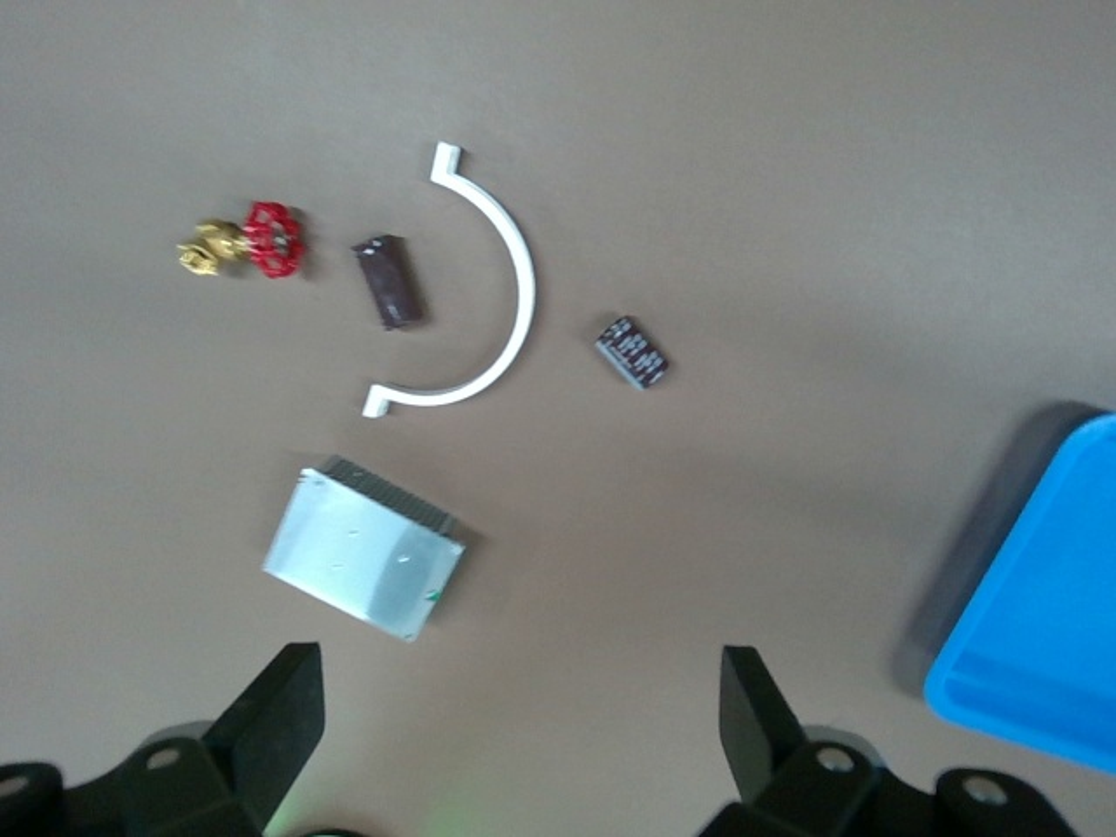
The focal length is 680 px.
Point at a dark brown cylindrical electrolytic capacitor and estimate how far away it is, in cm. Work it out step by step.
Position in the image: (381, 257)
Opposite edges: (373, 236), (409, 325)
Size in the image = sqrt((409 - 373)**2 + (325 - 236)**2) = 96 px
Physical size ~ 6.4 cm
Depth = focal length * physical size / size in the image = 680 * 6.4 / 96 = 45.3 cm
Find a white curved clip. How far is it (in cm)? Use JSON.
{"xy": [443, 173], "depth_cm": 44.9}
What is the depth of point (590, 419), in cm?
50.5
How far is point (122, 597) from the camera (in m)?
0.58
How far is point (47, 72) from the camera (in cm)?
45.9
